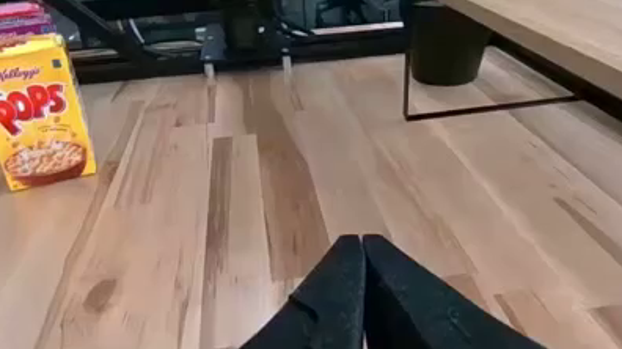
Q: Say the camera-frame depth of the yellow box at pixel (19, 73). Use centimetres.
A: 40.9
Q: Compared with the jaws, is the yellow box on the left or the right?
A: left
